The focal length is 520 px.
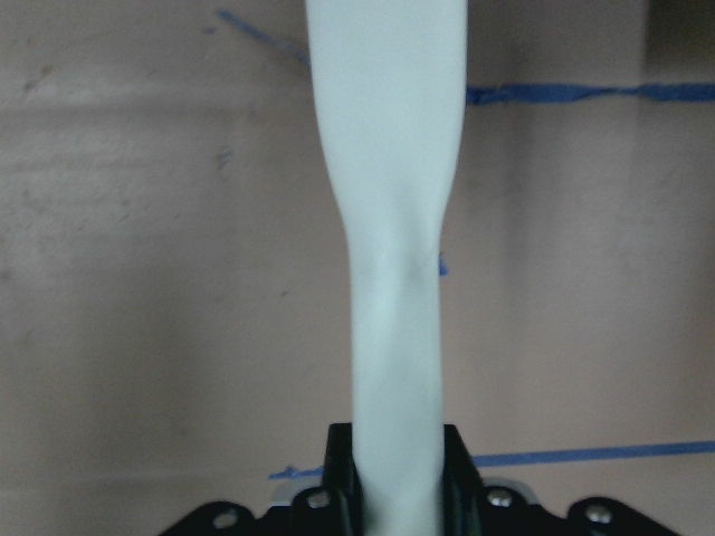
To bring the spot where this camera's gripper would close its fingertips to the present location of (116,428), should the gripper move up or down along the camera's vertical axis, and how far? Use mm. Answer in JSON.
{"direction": "down", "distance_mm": 41}

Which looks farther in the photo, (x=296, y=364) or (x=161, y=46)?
(x=296, y=364)

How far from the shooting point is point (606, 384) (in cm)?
33.9

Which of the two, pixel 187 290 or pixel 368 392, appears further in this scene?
pixel 187 290

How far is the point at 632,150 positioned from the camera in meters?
0.287

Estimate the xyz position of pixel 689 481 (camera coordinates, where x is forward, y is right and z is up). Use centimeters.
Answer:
(37.3, 23.9, -15.3)

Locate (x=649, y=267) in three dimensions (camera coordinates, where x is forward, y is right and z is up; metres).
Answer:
(0.312, 0.175, 0.002)

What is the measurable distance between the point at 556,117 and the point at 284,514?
246 millimetres

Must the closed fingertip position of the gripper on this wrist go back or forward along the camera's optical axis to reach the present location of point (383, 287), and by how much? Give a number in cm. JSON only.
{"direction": "back", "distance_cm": 2.8}

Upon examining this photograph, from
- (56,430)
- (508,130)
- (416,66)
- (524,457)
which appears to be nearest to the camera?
(416,66)

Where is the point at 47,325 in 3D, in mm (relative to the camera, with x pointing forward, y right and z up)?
(297, -180, -32)

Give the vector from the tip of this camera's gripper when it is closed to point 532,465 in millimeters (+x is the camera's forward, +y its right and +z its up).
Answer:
(197, 106, -77)

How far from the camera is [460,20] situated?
0.430 ft

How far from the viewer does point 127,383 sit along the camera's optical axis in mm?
314

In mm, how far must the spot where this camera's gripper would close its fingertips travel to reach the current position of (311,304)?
155

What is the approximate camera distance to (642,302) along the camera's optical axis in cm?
32.0

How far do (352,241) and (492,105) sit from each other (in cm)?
17.4

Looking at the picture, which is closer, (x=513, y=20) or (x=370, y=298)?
(x=370, y=298)

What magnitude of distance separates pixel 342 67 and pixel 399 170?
2.9 centimetres

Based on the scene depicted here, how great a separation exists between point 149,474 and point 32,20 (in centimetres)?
26.9

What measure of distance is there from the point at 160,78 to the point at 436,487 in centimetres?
22.9

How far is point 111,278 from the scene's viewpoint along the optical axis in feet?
0.953

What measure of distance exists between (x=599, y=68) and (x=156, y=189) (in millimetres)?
242

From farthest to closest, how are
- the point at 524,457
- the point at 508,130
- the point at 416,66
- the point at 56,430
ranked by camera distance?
the point at 524,457 → the point at 56,430 → the point at 508,130 → the point at 416,66

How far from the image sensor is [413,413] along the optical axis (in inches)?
5.17

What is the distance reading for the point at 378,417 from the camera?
0.433 ft

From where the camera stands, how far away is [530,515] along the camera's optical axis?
0.108 meters
